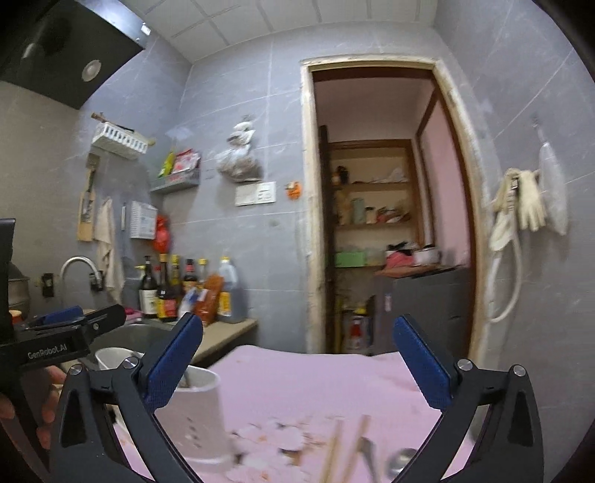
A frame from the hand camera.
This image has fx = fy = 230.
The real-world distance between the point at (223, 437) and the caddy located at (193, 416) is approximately 4.9 cm.
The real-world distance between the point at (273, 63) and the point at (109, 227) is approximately 111.3 cm.
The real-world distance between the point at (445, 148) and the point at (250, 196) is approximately 132.4 cm.
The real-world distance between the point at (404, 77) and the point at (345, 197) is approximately 131.7 cm.
